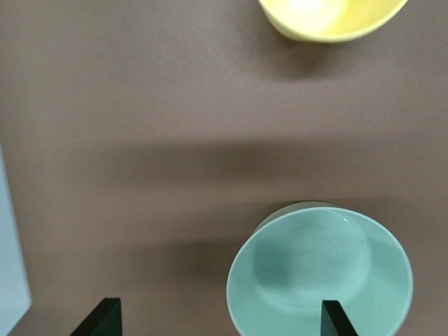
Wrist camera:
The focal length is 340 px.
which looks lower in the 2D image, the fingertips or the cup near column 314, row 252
the fingertips
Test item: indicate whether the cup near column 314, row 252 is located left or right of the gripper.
right
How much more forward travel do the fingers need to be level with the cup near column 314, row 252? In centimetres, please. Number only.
9.7
